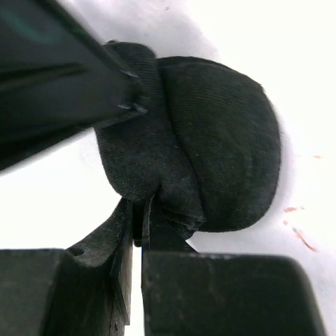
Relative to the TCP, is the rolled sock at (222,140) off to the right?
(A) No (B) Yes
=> (B) Yes
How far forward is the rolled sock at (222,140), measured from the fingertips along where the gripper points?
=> 0.4 inches
